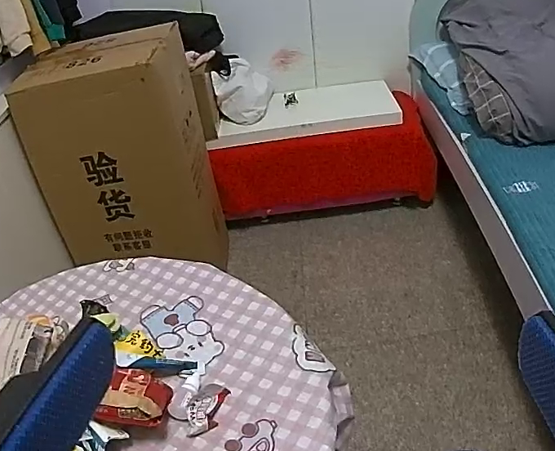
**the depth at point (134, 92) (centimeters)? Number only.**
115.3

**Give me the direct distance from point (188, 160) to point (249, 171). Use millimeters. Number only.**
380

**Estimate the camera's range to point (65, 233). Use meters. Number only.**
1.430

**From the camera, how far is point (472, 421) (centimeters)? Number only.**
113.5

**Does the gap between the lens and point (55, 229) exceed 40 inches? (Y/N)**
Y

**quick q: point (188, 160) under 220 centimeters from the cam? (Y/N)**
Y

